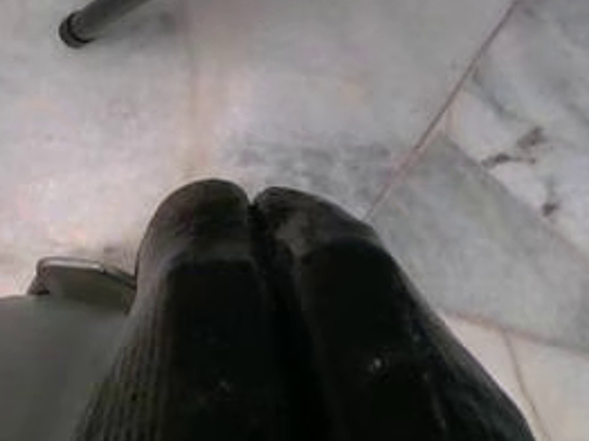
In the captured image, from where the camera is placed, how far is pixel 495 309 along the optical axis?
2.219 feet

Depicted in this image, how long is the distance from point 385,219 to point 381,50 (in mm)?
120

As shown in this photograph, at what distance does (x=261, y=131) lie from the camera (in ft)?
2.134

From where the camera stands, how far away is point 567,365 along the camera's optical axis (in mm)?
683

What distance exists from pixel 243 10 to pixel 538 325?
0.306m

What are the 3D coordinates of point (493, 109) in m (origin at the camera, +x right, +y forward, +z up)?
(0.139, 0.667, 0.080)

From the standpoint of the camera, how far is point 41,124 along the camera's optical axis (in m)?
0.635

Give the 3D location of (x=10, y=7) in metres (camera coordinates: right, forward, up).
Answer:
(-0.206, 0.629, 0.154)

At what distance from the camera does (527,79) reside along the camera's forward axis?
0.668m

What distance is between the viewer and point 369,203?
0.661 metres

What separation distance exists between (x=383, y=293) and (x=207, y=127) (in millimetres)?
582

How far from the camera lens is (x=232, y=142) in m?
0.649

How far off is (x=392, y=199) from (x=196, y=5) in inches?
7.74

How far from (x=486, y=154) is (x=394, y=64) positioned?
91 mm

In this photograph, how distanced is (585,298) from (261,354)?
2.132ft

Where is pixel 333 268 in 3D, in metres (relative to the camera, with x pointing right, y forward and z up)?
(0.003, 0.074, -0.004)

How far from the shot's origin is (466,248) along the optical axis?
0.672m

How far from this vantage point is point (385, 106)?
659 mm
